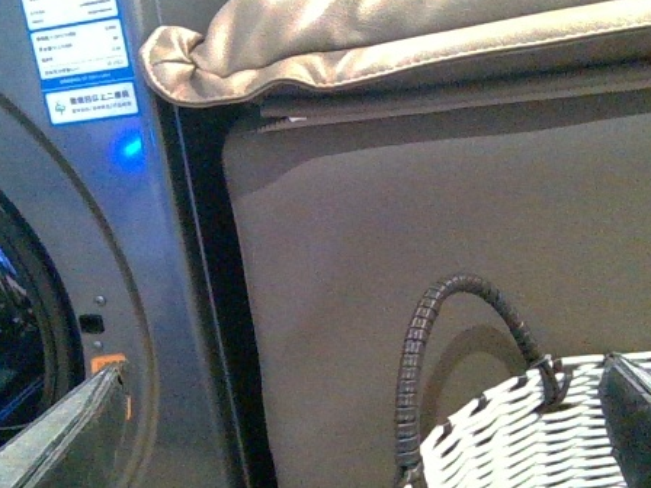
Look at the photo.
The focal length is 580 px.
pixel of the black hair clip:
No black hair clip visible
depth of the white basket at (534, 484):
38.8cm
